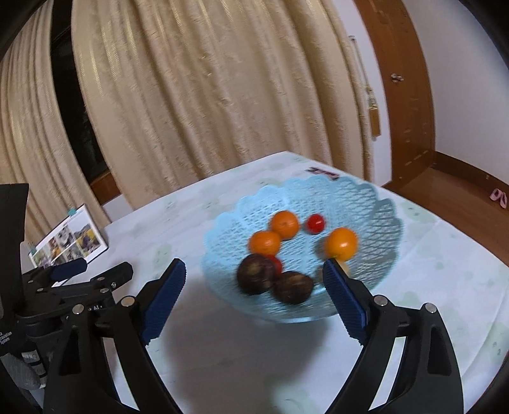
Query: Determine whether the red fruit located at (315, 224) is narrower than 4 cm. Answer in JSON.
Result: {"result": true}
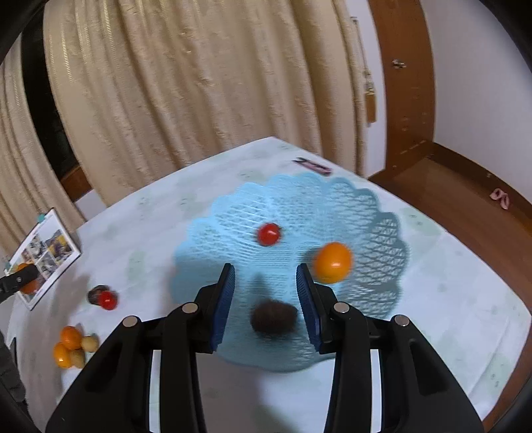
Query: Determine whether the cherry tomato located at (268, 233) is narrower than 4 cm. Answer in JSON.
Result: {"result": true}
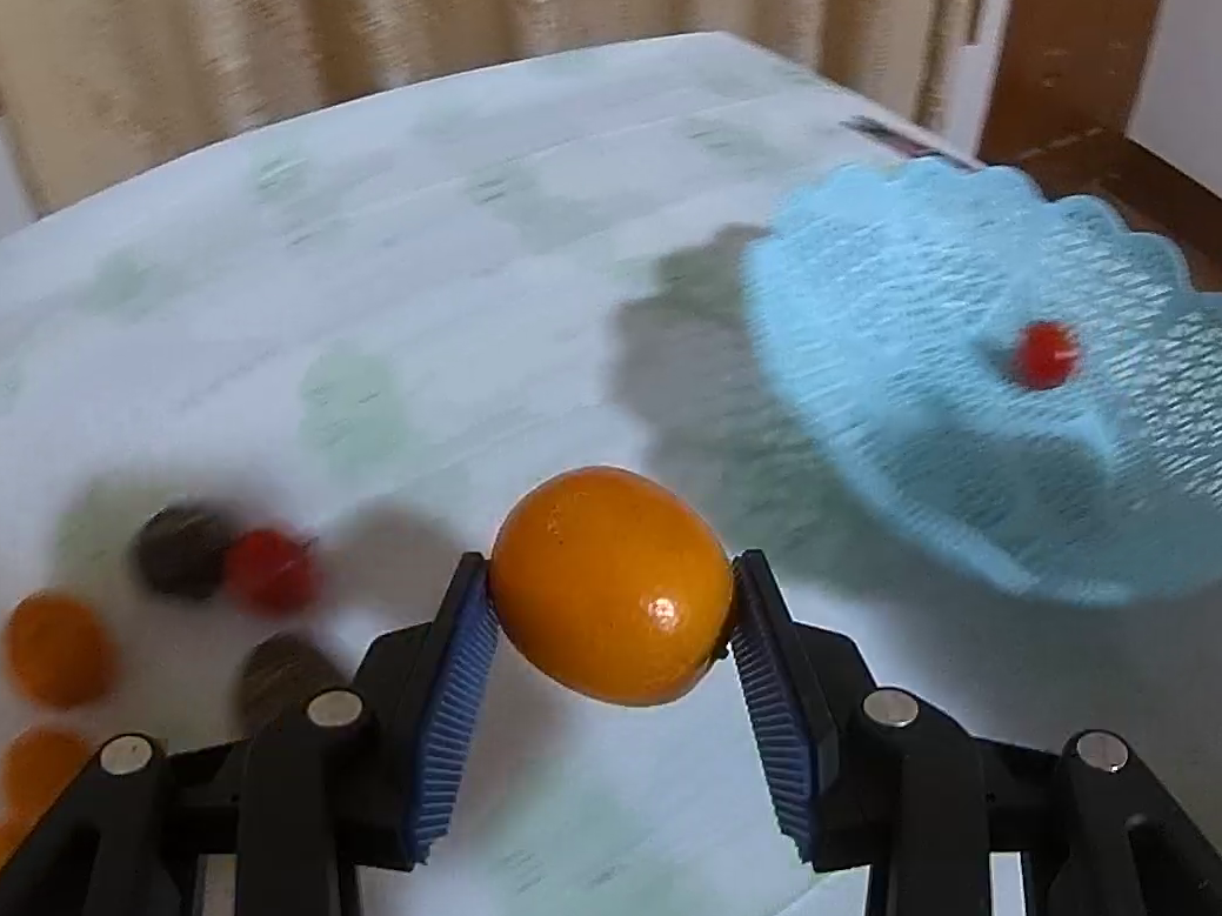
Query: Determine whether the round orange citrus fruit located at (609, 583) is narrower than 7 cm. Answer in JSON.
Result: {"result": true}
